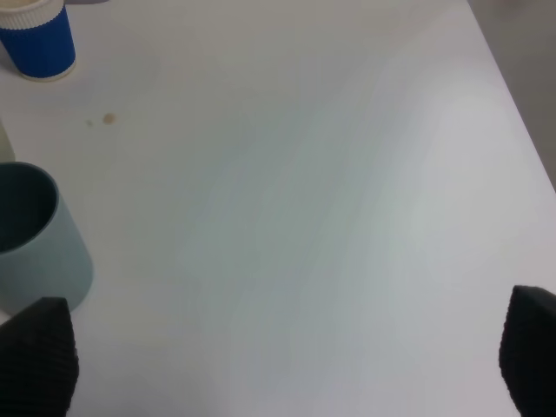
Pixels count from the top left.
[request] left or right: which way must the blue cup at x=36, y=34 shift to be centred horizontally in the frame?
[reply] right
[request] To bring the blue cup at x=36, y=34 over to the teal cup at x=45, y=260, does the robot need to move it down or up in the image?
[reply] down
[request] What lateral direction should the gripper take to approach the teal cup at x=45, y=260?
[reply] left
